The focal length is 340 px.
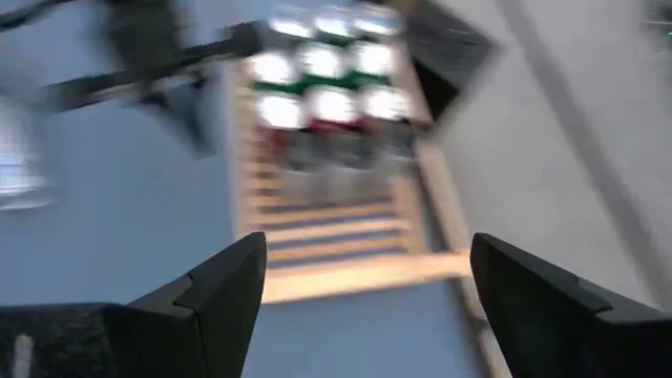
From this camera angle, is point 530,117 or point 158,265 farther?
point 530,117

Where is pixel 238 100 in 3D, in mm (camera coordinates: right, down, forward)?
(-159, -144, 540)

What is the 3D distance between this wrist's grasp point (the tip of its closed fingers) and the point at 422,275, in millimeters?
245

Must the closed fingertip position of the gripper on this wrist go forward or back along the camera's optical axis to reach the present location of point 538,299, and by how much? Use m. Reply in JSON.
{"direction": "back", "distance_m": 0.035}

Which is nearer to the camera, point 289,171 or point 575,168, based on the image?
point 289,171

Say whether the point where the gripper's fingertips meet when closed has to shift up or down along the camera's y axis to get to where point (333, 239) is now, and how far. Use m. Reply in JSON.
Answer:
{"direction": "down", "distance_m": 0.053}

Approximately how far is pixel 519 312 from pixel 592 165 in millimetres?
1956

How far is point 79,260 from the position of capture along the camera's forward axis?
443 mm

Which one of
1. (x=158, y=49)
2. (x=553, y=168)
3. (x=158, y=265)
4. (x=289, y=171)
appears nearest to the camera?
(x=158, y=49)

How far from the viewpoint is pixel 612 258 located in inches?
57.73

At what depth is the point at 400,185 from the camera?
0.533m

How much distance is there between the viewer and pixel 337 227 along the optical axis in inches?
19.89

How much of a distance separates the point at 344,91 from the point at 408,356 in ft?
1.205

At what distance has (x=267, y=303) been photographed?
1.513 feet

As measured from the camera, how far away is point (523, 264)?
0.269 feet

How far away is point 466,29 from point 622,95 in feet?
4.535

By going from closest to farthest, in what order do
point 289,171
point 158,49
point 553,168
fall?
point 158,49, point 289,171, point 553,168

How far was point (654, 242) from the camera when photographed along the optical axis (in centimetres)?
152.3

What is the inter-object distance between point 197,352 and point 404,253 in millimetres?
463

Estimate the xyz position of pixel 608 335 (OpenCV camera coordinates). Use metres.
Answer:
(0.046, 0.025, 0.058)

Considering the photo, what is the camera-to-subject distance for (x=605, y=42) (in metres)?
1.928

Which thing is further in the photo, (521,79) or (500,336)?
(521,79)

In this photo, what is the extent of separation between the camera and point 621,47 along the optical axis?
6.340 feet

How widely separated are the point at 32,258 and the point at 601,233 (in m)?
1.899

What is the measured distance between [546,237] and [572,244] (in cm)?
12.2

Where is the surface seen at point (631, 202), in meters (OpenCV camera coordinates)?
(1.374, 0.052, 1.585)

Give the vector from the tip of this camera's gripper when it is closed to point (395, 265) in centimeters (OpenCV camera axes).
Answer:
(7.1, 8.9, 38.6)
